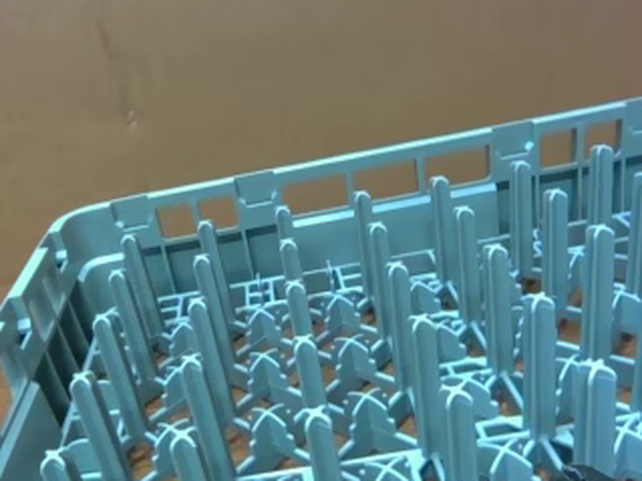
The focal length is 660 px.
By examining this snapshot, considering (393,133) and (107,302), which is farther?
(393,133)

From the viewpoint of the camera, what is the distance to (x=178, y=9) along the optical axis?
0.545 metres

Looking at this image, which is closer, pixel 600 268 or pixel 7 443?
pixel 7 443

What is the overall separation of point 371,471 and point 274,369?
10.1 cm

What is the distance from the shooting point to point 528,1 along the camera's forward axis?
0.568 m

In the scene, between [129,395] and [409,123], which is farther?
[409,123]

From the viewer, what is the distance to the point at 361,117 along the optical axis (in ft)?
1.959

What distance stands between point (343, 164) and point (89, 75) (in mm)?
252

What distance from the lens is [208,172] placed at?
0.605 meters

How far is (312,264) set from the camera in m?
0.512

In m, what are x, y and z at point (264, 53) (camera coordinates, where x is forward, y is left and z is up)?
(0.566, 0.050, 0.161)

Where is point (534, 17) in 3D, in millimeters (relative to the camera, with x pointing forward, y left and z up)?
(574, -174, 185)

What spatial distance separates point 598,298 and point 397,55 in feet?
0.967

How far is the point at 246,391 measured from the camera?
1.399 ft

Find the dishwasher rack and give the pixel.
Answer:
[403,405]

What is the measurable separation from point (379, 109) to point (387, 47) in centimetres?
5.4

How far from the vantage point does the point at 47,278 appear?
0.387 m

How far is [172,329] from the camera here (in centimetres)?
47.8
